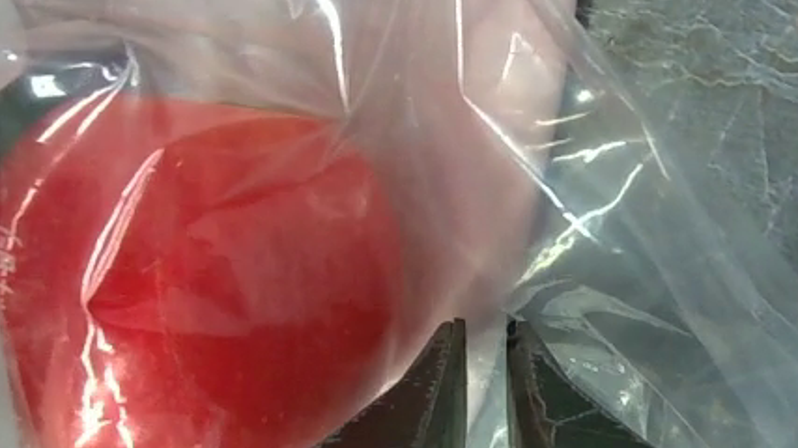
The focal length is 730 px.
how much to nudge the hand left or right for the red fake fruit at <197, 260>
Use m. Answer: 0.050 left
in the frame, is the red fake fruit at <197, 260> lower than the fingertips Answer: no
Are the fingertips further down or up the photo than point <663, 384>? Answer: up
